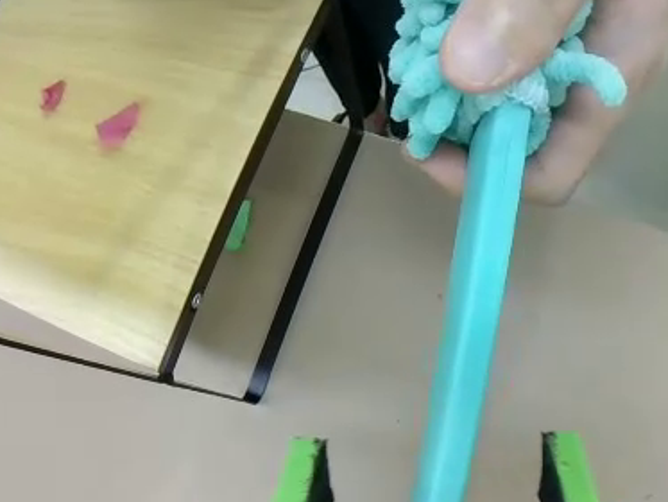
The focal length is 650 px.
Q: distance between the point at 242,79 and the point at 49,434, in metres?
0.303
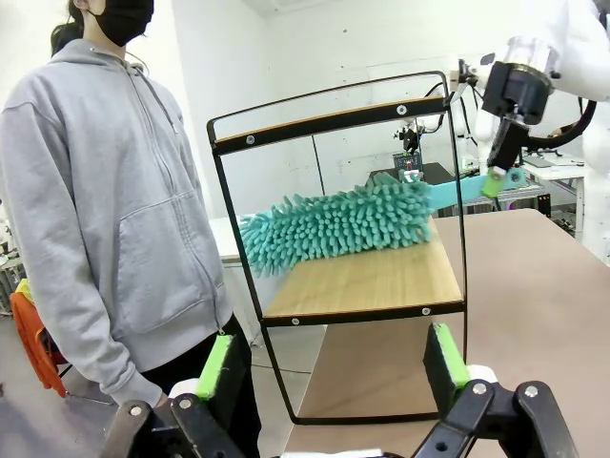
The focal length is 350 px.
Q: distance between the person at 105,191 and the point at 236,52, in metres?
2.491
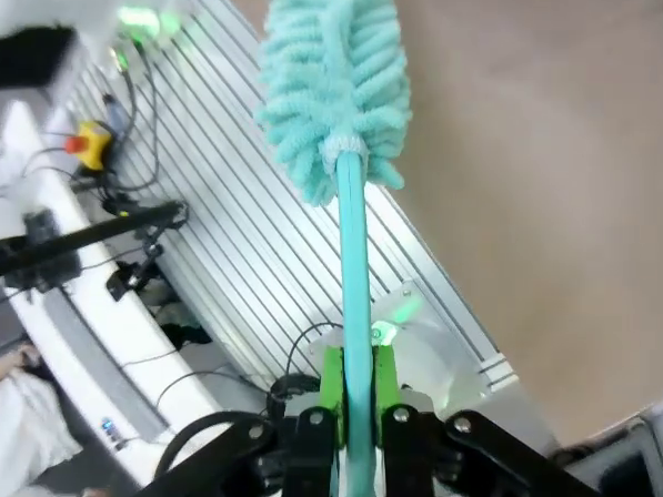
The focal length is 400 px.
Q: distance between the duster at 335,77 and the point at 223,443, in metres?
0.130
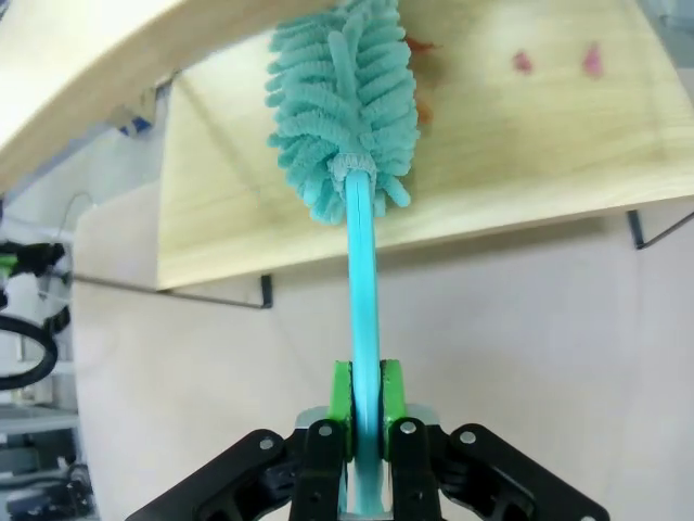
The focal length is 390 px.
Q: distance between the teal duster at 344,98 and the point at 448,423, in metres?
0.308
